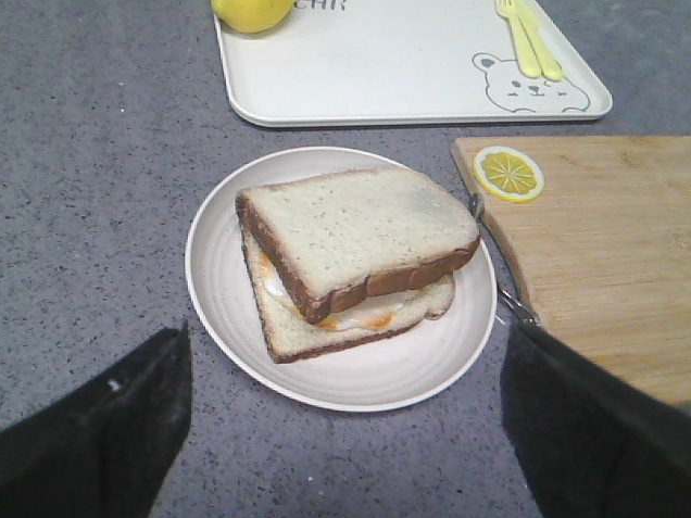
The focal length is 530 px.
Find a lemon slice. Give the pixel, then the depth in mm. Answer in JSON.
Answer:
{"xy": [507, 174], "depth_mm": 429}

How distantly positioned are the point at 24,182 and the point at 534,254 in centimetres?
35.5

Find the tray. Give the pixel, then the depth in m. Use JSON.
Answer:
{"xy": [377, 75], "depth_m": 0.498}

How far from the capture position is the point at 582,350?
0.347m

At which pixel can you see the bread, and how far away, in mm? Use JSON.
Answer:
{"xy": [355, 231], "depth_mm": 320}

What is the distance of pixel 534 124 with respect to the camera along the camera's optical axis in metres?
0.504

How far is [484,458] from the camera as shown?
308 millimetres

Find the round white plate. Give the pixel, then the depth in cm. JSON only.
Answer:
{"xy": [215, 272], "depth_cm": 33.8}

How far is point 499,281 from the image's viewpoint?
0.382m

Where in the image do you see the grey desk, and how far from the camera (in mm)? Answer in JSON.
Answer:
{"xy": [96, 162], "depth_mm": 378}

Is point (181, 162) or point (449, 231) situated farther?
point (181, 162)

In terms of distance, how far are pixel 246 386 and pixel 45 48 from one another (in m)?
0.339

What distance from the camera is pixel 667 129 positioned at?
0.538 m

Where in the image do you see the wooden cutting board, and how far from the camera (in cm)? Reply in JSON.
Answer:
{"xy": [605, 249], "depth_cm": 41.1}

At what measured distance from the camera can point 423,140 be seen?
1.503ft

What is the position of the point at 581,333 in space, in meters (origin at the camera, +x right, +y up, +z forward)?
(0.155, -0.049, 0.354)

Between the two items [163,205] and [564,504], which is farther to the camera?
[163,205]

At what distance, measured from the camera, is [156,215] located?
363 mm

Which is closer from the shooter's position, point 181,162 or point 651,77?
point 181,162

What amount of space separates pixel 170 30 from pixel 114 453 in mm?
483

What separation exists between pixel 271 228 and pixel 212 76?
8.32 inches

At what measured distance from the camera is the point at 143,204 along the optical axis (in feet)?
1.199

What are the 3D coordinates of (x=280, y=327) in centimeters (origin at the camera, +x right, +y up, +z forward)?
(-3.8, -4.0, 31.3)
